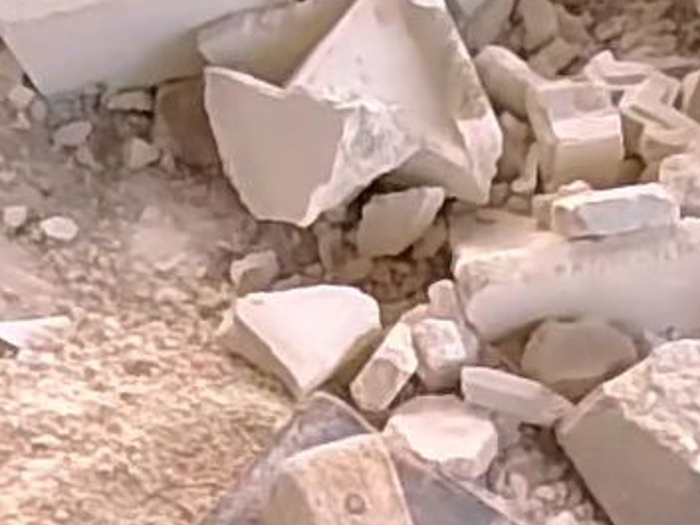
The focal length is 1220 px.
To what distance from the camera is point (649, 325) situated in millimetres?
758

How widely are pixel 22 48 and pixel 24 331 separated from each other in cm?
21.0

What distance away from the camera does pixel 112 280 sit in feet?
2.65

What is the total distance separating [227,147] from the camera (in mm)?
817

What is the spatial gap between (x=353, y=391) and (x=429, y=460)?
0.232 ft

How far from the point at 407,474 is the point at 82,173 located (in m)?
0.36

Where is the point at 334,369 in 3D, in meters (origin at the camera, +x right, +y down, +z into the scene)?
(-0.009, 0.064, 0.723)

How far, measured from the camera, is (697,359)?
0.68m

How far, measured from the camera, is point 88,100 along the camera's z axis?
90.4 centimetres

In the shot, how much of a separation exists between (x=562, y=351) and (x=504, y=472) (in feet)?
0.27

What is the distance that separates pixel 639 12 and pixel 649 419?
391mm

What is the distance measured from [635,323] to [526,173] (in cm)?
13.5

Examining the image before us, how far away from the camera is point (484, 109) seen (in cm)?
76.2

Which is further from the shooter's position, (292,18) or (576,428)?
(292,18)

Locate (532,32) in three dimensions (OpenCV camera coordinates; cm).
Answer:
(13.6, -17.0, 91.5)

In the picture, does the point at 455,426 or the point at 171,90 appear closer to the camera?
the point at 455,426

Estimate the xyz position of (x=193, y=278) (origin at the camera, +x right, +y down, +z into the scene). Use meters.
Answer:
(-0.103, 0.011, 0.807)

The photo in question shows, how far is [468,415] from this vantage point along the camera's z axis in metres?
0.72

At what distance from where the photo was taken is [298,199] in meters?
0.78

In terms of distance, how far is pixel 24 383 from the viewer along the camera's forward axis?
73.3cm
